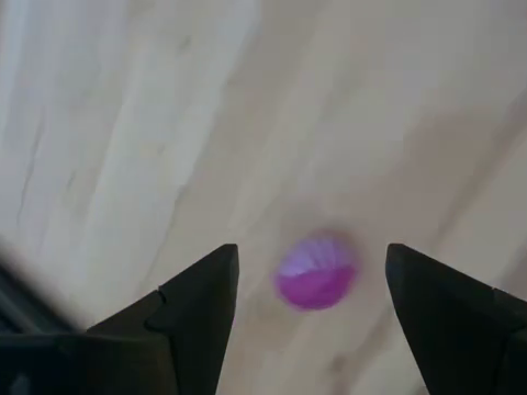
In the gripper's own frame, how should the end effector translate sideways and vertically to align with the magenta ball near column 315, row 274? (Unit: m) right by 0.010 meters, down by 0.066 meters
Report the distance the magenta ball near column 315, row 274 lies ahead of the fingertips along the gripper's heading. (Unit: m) about 0.100 meters
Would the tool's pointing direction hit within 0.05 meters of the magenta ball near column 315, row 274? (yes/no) no
